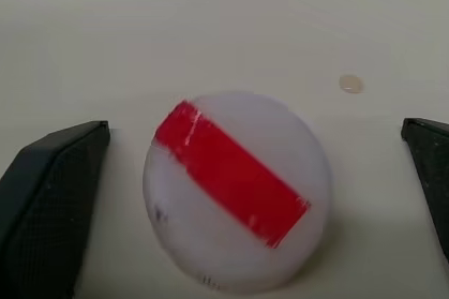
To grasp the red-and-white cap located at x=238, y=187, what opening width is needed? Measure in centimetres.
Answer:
Probably around 3.8 centimetres.
